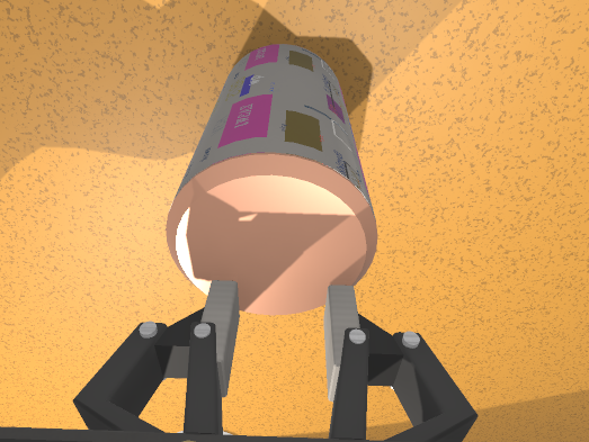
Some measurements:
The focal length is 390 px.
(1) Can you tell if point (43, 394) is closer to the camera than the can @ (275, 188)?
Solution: no
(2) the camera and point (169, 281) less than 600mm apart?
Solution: yes
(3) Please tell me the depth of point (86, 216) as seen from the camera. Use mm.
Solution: 265
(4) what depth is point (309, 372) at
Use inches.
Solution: 15.2
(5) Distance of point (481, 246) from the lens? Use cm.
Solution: 28.1
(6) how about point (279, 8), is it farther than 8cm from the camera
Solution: yes
